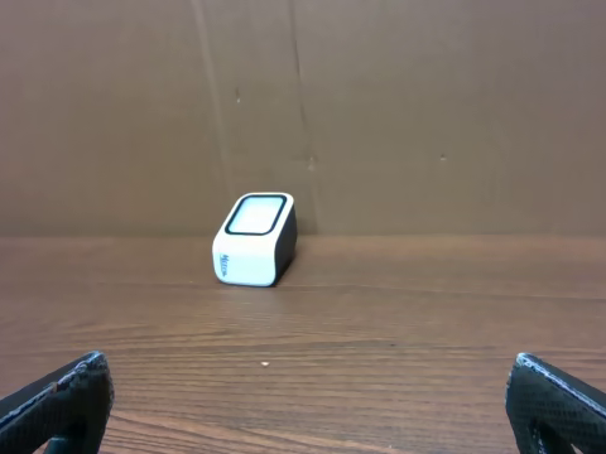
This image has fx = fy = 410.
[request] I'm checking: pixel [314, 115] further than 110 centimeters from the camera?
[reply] No
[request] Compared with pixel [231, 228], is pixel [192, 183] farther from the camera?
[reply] Yes
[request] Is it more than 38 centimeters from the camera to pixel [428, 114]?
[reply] Yes
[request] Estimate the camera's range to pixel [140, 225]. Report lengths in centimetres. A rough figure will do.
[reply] 77 centimeters
